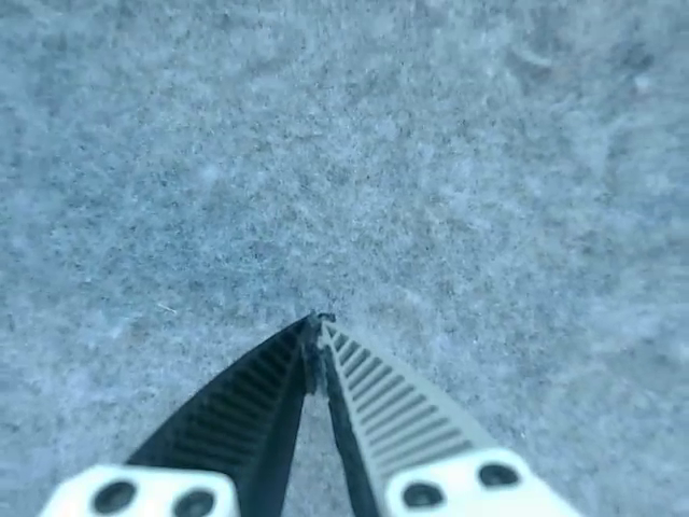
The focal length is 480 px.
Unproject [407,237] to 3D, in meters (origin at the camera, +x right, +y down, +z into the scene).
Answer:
(0.020, -0.006, 0.150)

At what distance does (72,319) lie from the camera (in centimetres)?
15.9

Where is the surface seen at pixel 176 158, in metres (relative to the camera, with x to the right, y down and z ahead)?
(-0.052, -0.031, 0.152)

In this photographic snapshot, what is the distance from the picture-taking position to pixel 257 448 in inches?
3.39

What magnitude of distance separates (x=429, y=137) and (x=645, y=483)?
0.129 metres

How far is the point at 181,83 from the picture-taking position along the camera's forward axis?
14.9cm

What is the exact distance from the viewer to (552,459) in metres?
0.155

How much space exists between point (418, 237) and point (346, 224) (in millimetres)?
23

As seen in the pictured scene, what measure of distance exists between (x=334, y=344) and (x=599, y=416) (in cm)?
9.4

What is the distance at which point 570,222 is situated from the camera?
14.7cm

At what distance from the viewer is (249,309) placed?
155 mm

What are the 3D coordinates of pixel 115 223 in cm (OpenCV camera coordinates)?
(-7.2, -1.1, 15.4)

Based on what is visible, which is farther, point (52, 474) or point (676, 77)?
point (52, 474)

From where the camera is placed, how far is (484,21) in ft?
0.467

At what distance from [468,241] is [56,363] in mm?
139

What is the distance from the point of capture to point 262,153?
0.150 meters

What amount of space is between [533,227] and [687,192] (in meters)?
0.046

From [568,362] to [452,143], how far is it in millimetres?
77

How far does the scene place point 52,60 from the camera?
15.1 cm
